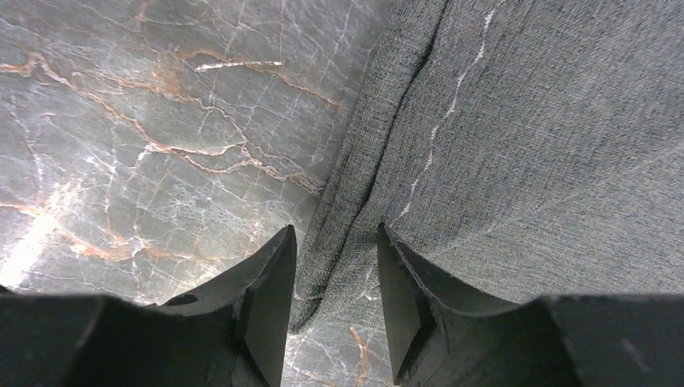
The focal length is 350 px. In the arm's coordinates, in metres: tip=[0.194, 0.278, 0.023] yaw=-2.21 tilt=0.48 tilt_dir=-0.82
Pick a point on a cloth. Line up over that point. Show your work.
Cloth: at (511, 153)
Spot straight below the gripper: (334, 222)
Gap right in the picture: about 0.080 m
Gap up in the picture: about 0.030 m
Picture right, in the arm's axes = (cos(yaw), sin(yaw)) = (cos(-2.21), sin(-2.21)) = (-0.597, -0.803)
Picture up, in the arm's axes = (-sin(yaw), cos(yaw)) = (0.803, -0.597)
Move = gap right * picture right + gap up * picture up = 0.080 * (-0.597, -0.803) + 0.030 * (0.803, -0.597) = (-0.024, -0.082) m
New position = tip + move = (0.194, 0.278) + (-0.024, -0.082) = (0.170, 0.196) m
Distance to move = sqrt((-0.024)^2 + (-0.082)^2) = 0.085 m
Lined up already (within 0.02 m)? 0.085 >= 0.02, so no
